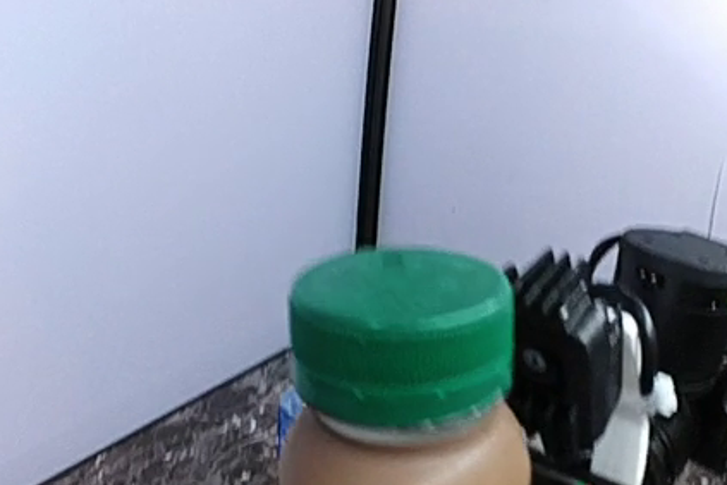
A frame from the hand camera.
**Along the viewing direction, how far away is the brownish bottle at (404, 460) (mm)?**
97mm.

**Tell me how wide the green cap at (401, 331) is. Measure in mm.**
37mm.

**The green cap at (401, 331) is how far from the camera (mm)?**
87mm.

